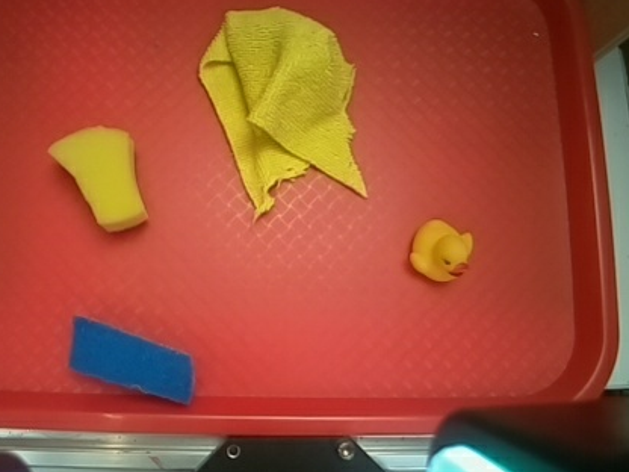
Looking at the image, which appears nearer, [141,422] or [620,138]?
[141,422]

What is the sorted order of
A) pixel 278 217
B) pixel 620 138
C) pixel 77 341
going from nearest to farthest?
pixel 77 341
pixel 278 217
pixel 620 138

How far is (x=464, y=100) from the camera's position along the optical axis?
0.319 metres

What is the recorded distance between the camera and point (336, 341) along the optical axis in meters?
0.282

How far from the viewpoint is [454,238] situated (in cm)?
27.6

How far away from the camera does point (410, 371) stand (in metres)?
0.286

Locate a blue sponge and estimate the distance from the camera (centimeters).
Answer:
(133,357), 24.8 centimeters

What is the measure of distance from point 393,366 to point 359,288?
49mm

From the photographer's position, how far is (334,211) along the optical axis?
29.4cm

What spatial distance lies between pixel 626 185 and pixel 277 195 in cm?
22.6

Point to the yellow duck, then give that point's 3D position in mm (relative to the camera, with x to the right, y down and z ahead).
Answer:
[442, 251], at (68, 8, 275)

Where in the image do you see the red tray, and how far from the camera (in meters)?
(511,96), 0.325 meters

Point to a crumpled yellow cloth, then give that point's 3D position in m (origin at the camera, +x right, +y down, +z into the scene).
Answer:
(286, 96), at (-0.014, -0.072, 0.262)

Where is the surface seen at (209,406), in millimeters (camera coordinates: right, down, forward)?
(-55, 91, 257)

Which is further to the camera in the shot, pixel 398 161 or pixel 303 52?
pixel 398 161

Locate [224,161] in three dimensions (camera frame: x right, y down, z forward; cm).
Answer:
(-5.1, -4.3, 28.8)

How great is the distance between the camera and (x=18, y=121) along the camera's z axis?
27.4 centimetres

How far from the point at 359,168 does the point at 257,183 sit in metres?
0.060

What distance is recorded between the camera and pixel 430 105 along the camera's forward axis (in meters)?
0.314

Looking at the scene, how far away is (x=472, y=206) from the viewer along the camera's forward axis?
1.012ft

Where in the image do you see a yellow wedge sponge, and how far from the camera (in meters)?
[105,173], 0.246 meters

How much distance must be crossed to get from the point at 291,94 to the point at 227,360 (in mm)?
146
